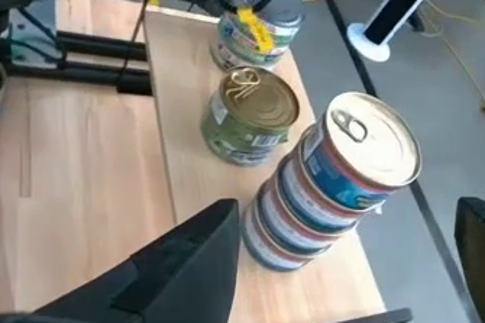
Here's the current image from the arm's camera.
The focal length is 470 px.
1. What's the minimum gripper opening that fits around the green-labelled tin near (251, 115)?
Options: 11 millimetres | 22 millimetres | 43 millimetres | 83 millimetres
83 millimetres
2. Give me the depth of the green-labelled tin near (251, 115).
Options: 454 millimetres | 1467 millimetres | 992 millimetres | 671 millimetres
454 millimetres
3. Estimate the camera's range to the lid near (374, 138).
Options: 359 millimetres | 178 millimetres
359 millimetres
